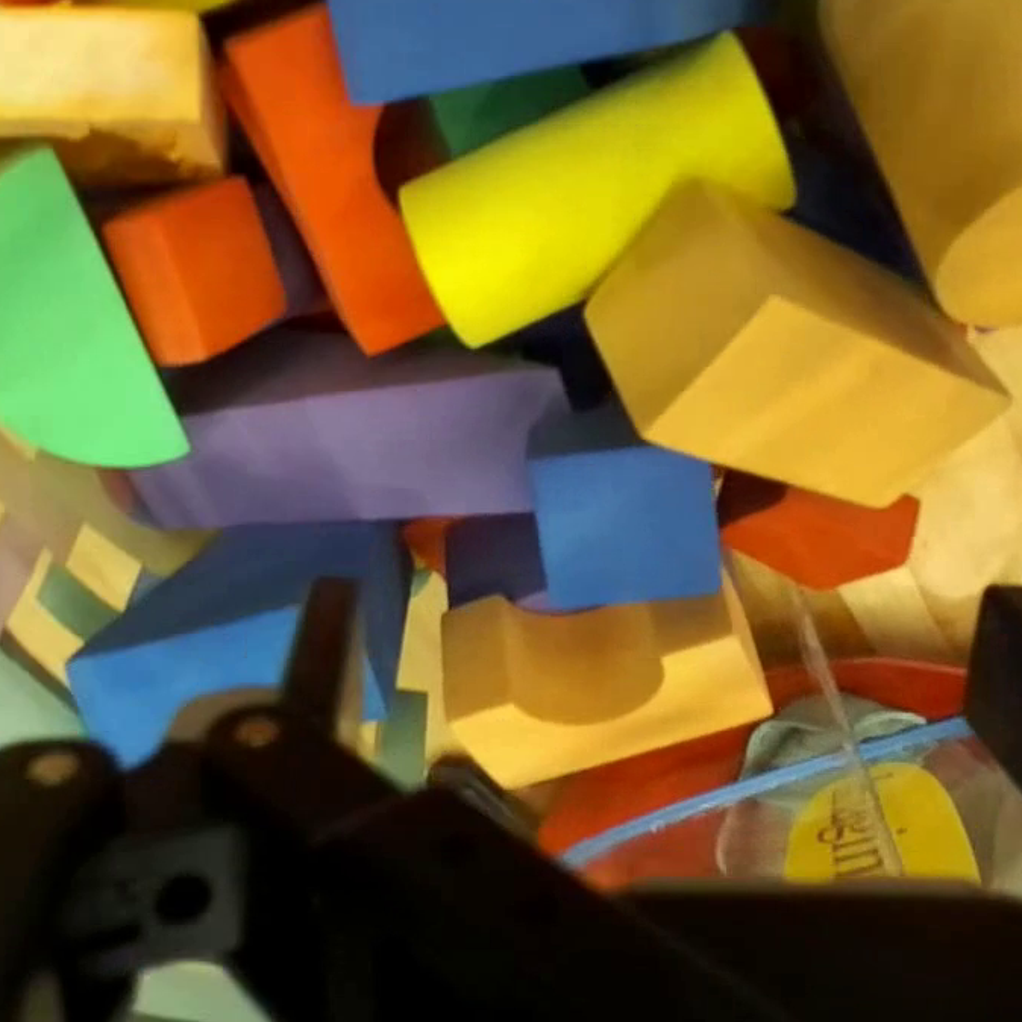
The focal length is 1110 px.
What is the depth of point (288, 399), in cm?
28.2
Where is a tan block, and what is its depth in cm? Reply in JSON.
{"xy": [604, 684], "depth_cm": 28.4}
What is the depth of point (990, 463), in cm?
40.9
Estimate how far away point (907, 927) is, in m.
0.090
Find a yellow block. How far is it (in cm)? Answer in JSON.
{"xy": [529, 214], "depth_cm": 22.2}
